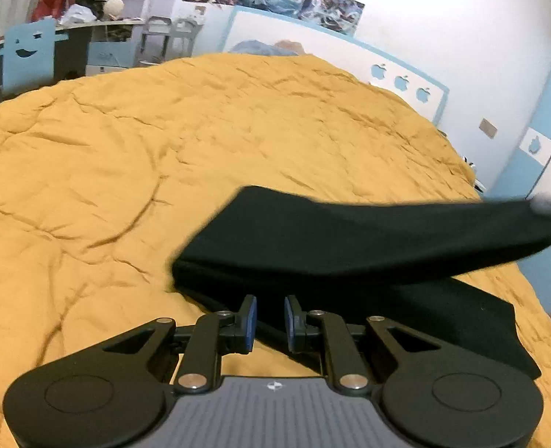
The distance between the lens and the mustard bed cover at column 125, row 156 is 38.1 centimetres.
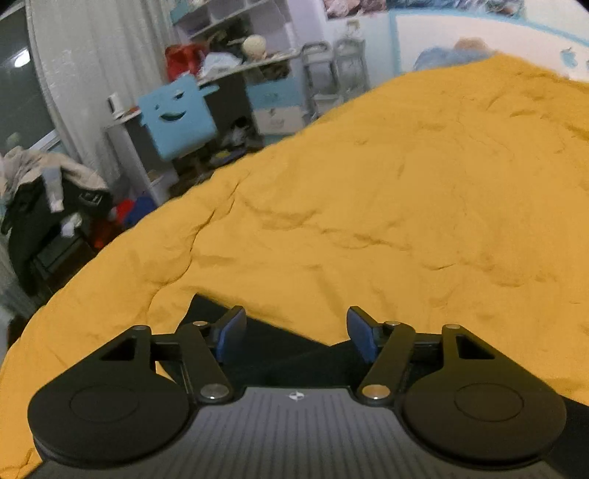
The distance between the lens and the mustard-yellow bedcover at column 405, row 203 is 38.5 centimetres.
